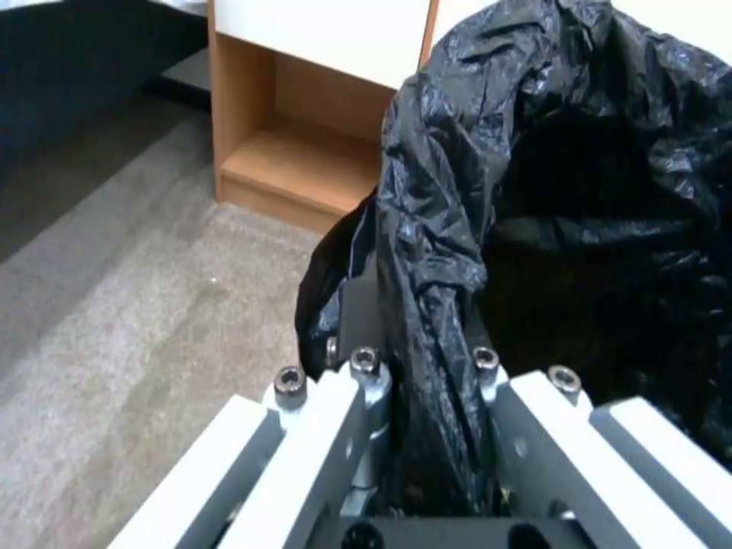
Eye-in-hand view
Q1. Tell me how far it is between the surface at <431, 108> and the surface at <263, 192>.
A1. 73.6 cm

Q2. The surface at <431, 108> — depth?
A2. 11.7 cm

Q3. distance from camera to the surface at <100, 521>?
A3. 41.7 cm

Q4. Is distance camera to the surface at <209, 479> smaller than 10 cm? (Y/N)
A4. Y

